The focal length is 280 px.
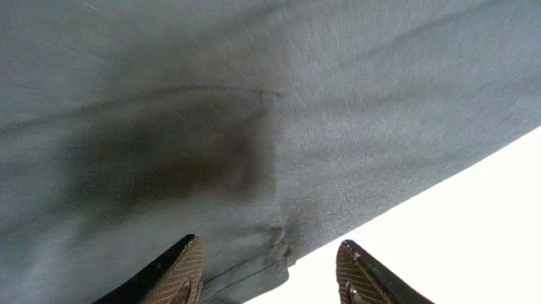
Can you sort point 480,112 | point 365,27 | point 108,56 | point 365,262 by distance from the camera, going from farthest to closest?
point 480,112 > point 365,27 > point 108,56 > point 365,262

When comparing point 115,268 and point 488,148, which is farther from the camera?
point 488,148

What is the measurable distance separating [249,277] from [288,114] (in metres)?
0.090

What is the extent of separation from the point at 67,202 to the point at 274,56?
0.375 feet

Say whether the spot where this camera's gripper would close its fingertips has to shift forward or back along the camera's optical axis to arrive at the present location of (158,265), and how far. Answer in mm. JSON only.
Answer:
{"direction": "back", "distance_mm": 26}

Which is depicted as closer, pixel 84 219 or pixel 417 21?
pixel 84 219

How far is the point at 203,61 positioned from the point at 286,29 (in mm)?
42

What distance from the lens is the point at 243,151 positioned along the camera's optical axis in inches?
5.31

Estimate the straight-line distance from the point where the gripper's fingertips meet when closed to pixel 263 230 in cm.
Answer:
5.1

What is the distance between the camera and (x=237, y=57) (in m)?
0.126

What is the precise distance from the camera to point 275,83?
0.133 meters

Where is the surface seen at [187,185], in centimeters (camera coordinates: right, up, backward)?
(-4.0, -1.6, -13.1)

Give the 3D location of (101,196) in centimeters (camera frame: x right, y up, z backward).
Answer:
(-7.7, -2.0, -12.3)

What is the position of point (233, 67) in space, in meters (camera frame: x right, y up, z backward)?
(-0.017, 0.040, -0.127)

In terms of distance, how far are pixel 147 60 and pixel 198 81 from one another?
23mm

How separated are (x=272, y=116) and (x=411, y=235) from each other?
0.117 meters

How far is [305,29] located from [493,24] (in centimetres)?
11.6

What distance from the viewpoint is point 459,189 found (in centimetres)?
17.4

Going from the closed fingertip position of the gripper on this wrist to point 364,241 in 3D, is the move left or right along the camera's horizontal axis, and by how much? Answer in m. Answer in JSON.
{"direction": "right", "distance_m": 0.057}

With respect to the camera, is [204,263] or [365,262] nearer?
[365,262]

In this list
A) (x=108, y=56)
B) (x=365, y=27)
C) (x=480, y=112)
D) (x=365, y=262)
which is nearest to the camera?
(x=365, y=262)

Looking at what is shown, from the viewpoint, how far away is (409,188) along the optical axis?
16.4cm

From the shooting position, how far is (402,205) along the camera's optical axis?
0.542 ft

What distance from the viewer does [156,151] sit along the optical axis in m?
0.125

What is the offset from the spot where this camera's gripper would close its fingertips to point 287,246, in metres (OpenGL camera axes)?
(0.010, -0.018, -0.056)

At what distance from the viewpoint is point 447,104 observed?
0.159m

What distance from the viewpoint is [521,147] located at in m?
0.180
